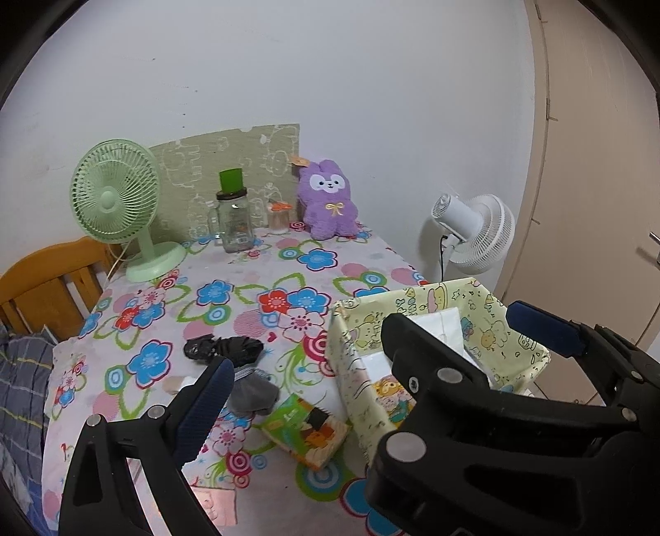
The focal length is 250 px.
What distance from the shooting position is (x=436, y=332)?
0.27m

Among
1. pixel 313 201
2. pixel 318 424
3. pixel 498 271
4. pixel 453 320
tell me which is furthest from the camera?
pixel 498 271

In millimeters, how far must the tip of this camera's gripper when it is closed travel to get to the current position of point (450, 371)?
77

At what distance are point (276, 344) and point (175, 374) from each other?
15.1 cm

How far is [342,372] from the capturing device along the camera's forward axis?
0.23 m

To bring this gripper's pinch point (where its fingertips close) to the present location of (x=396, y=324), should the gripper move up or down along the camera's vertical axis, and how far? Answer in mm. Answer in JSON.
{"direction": "up", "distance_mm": 21}

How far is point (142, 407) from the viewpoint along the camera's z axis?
22.8cm

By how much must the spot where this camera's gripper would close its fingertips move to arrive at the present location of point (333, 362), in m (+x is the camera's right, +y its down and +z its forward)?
(0.001, 0.046, 0.138)

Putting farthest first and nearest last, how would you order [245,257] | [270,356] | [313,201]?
[313,201], [245,257], [270,356]

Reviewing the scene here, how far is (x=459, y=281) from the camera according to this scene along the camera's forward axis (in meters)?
0.29

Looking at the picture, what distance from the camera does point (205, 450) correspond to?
20.3 cm

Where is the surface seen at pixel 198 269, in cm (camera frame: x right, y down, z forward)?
(-28.9, -3.9, 49.3)

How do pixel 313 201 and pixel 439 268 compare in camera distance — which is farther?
pixel 439 268

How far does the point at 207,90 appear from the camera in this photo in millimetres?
424

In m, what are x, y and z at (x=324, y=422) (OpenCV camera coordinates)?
(-0.008, 0.130, 0.221)

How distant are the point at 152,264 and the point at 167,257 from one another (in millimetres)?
40

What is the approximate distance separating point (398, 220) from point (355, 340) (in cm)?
64.9

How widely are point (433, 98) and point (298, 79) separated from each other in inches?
17.23

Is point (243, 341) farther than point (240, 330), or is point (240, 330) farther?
point (240, 330)

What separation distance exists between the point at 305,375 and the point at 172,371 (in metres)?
0.18

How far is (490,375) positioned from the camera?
26.3 cm

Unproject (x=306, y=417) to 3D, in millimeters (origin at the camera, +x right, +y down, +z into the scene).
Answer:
(-25, 126, 224)

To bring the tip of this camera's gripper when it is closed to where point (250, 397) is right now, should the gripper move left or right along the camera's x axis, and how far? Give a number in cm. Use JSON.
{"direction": "left", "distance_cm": 8.3}

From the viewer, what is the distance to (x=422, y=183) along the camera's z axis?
77.2 centimetres

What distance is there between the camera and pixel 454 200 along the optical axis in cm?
66.5

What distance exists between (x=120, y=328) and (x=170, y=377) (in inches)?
8.00

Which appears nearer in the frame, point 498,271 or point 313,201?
point 313,201
